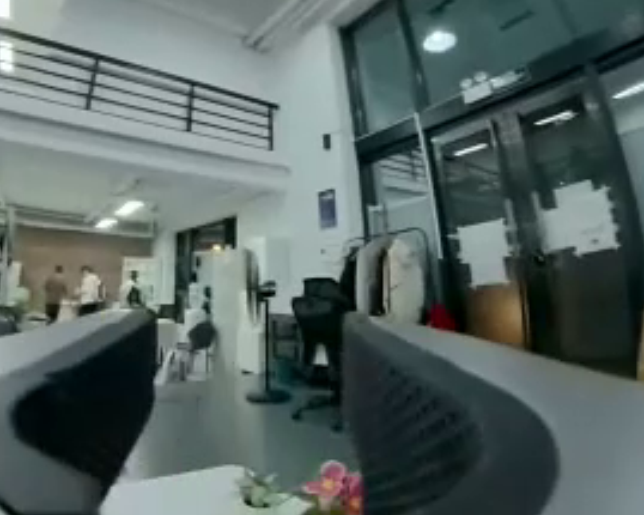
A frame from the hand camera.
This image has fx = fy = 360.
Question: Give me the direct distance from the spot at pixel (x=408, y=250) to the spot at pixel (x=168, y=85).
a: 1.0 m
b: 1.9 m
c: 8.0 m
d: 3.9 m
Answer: d

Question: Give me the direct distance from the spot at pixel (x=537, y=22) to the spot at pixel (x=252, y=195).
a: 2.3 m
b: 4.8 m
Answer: b

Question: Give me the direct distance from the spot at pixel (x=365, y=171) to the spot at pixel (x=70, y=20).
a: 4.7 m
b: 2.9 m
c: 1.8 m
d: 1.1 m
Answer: a

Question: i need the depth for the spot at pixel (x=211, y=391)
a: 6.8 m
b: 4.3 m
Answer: b

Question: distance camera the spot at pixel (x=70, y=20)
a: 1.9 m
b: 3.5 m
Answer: b

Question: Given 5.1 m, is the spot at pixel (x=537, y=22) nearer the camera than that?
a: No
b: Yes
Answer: b

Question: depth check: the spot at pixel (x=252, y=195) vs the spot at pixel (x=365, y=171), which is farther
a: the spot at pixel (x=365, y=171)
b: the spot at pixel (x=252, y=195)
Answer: b

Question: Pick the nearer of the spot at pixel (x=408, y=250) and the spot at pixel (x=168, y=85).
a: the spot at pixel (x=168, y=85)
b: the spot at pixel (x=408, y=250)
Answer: b

